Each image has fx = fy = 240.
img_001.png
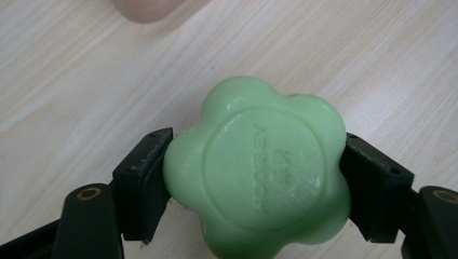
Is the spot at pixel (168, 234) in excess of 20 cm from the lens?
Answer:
No.
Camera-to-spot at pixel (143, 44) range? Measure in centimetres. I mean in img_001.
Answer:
Roughly 14.2 cm.
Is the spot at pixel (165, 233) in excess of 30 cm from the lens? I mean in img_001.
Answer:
No.
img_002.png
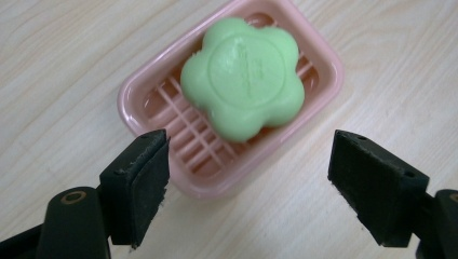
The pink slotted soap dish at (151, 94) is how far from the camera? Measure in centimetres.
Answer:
Roughly 14.7 cm.
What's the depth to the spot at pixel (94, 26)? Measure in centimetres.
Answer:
Roughly 16.5 cm.
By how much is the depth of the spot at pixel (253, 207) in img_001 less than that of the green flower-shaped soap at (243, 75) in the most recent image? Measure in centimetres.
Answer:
4.6 cm.
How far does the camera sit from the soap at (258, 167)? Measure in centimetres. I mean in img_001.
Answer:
Roughly 7.1 cm.
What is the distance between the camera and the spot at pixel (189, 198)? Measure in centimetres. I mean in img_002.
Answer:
Roughly 15.7 cm.
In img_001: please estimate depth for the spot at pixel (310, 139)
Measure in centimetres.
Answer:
Roughly 7.2 cm.
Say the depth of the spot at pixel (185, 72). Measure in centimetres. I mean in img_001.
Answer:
Roughly 14.1 cm.
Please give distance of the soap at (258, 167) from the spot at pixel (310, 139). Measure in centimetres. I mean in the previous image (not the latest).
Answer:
Roughly 1.8 cm.
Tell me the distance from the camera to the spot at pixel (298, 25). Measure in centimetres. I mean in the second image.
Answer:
Roughly 14.2 cm.
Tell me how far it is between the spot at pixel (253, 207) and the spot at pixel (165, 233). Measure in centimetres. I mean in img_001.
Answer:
Roughly 8.5 cm.
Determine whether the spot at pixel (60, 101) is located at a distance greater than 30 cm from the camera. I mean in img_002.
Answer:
No.
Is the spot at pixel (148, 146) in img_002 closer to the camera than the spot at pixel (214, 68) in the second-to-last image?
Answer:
Yes.
